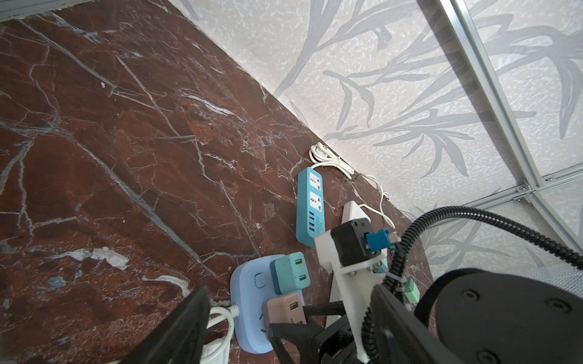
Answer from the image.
Should the gripper head left in the camera's view if it wants to get sideways closer to the blue power strip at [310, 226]?
A) no B) yes
Answer: A)
Would a student be correct in claiming the camera is closer to the light-blue cube socket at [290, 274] than to the blue power strip?
A) no B) yes
Answer: B)
Assuming the light-blue cube socket and the blue power strip were identical in real size, which would cover more pixels, the light-blue cube socket or the blue power strip?
A) the blue power strip B) the light-blue cube socket
Answer: B)
